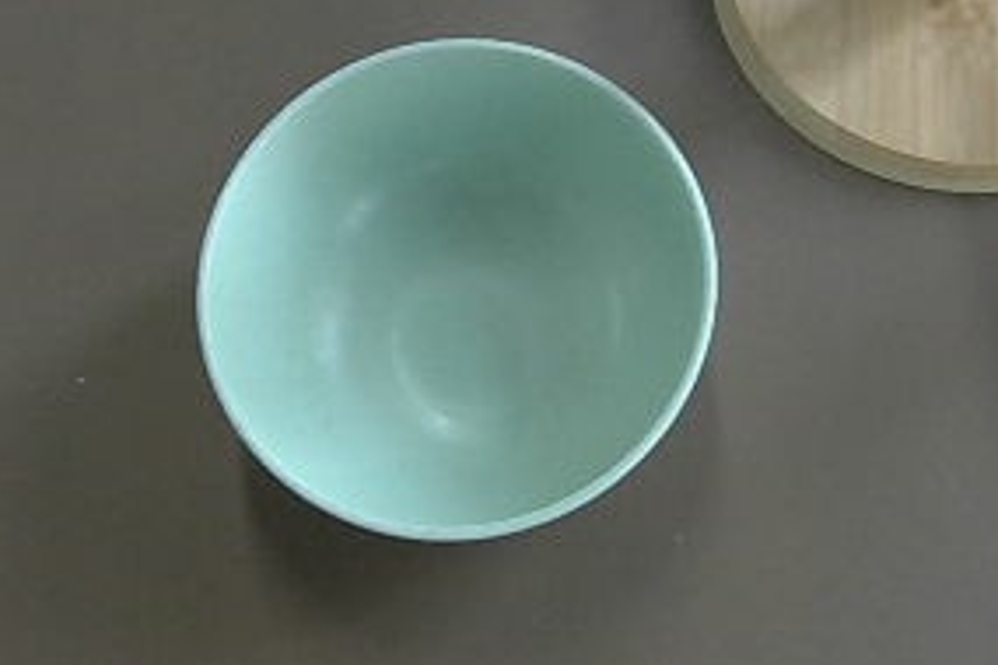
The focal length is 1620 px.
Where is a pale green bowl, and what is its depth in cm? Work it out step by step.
Location: (456, 267)
Endpoints: (274, 473), (640, 107)
Size in the image = sqrt((640 - 274)^2 + (473 - 107)^2) = 518 px
True size ≈ 13.3 cm
Depth = focal length * true size / size in the image = 1620 * 13.3 / 518 = 41.6 cm
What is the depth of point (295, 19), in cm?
50.4
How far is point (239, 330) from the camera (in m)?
0.427
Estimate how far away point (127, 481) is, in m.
0.466
